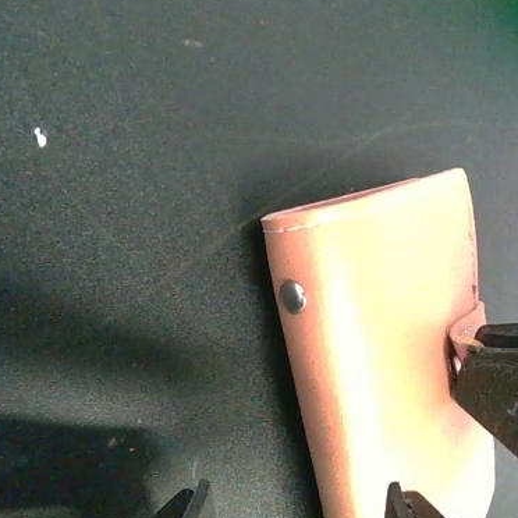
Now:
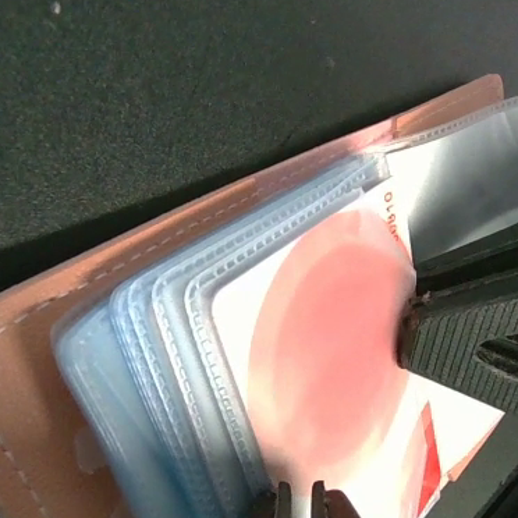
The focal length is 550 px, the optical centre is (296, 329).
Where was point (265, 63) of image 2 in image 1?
hidden
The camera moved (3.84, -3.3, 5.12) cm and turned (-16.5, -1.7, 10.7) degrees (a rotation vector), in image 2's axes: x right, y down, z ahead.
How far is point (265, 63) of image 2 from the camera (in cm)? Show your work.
In image 1: hidden, so can't triangulate
Estimated depth ≈ 9.8 cm
